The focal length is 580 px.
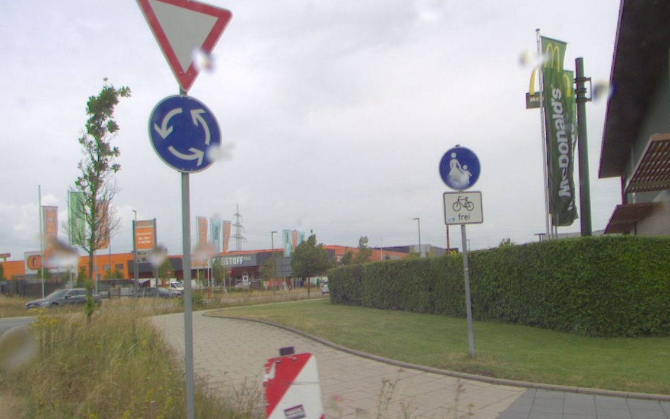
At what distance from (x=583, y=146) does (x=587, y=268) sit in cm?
4803

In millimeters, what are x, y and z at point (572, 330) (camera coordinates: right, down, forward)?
(4388, 2137, 10387)

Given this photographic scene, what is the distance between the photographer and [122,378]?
7015 mm

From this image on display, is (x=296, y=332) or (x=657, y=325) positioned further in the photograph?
(x=296, y=332)

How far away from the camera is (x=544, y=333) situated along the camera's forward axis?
10644 millimetres

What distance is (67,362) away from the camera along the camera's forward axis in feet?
28.6

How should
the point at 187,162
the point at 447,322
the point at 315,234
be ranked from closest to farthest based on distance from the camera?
1. the point at 187,162
2. the point at 447,322
3. the point at 315,234

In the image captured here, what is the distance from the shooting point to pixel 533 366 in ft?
24.1

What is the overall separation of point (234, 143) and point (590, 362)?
553 cm

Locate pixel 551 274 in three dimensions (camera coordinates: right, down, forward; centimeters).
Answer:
(414, 119, 1082)

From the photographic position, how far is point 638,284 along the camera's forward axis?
9411mm

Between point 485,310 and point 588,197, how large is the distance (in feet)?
146

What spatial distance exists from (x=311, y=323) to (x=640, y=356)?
26.4 ft

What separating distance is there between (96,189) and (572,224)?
2279 cm

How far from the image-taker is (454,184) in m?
8.09

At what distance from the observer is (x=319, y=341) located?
10926 millimetres

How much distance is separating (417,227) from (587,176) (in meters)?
50.5

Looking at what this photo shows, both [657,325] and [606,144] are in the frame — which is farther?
[606,144]

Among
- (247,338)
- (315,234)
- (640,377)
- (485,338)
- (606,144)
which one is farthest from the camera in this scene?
(315,234)

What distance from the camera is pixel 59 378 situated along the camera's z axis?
7.58 metres

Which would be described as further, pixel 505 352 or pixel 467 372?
pixel 505 352

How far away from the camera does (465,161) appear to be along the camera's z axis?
320 inches

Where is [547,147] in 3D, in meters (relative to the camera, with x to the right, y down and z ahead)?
(8.34, -2.32, 22.75)
